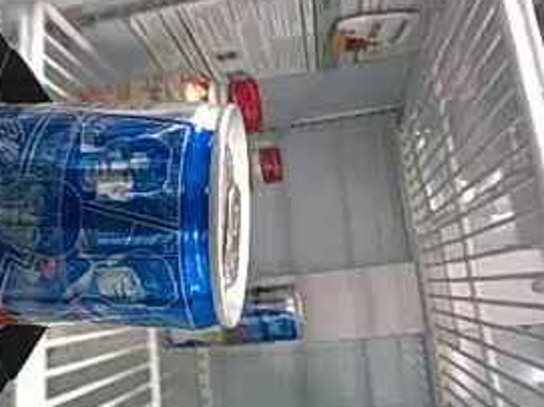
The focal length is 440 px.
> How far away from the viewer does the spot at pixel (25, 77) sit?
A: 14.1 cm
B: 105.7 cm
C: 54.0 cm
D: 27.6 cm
A
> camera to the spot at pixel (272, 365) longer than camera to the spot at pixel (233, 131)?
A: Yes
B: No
A
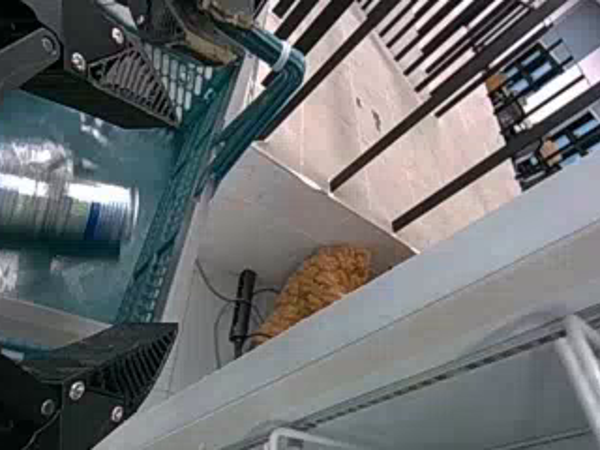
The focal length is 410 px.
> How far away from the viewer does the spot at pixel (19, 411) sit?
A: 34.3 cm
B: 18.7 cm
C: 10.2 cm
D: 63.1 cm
C
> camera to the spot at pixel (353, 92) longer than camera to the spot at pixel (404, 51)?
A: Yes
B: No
B
